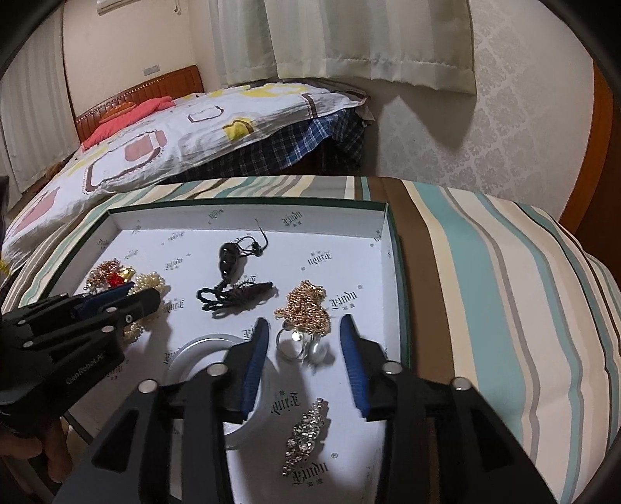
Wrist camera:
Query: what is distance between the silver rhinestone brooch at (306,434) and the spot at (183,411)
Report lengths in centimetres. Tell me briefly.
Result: About 6.5 cm apart.
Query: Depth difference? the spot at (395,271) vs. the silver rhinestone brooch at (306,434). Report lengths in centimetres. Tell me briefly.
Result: by 4.1 cm
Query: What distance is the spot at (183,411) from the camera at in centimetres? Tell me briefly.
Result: Roughly 5.8 cm.
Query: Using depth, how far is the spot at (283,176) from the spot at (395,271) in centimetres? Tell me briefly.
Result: ~25.7 cm
